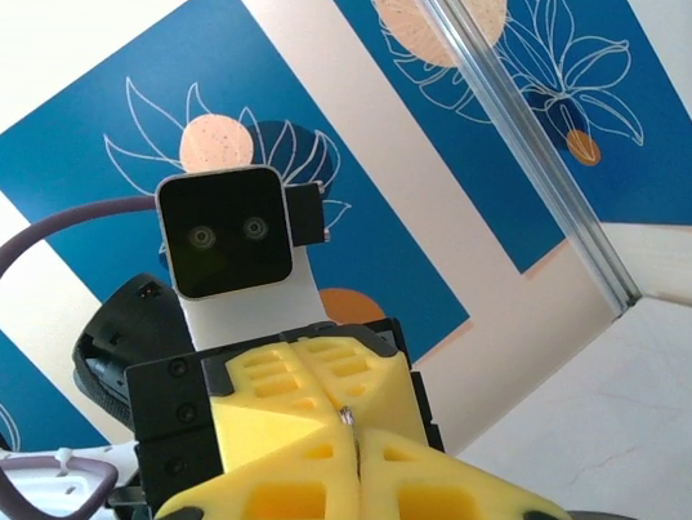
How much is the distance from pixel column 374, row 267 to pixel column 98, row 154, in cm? 41.7 centimeters
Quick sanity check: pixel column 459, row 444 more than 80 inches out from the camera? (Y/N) N
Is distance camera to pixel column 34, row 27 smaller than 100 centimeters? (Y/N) Y
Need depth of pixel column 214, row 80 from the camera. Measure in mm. 711 millimeters
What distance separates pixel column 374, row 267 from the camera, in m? 0.771 meters
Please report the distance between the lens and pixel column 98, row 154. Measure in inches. 27.3 inches
